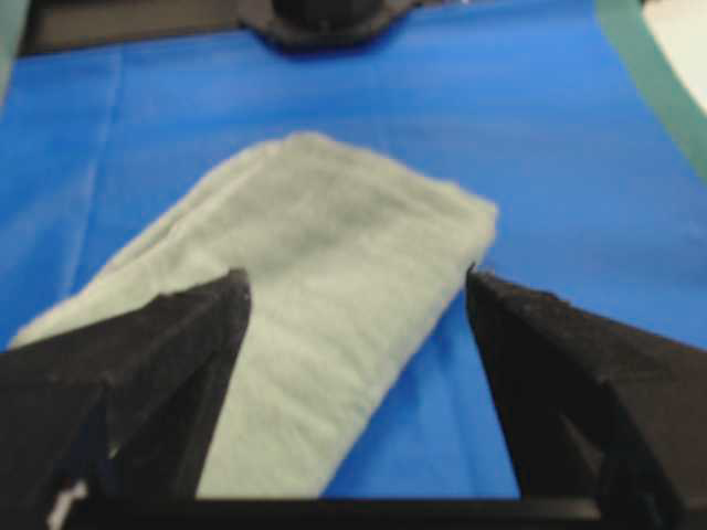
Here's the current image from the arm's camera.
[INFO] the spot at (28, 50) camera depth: 728 mm
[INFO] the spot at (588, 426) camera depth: 106 mm
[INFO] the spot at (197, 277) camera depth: 449 mm
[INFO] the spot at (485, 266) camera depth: 477 mm
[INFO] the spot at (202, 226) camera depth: 474 mm
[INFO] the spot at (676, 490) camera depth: 86 mm
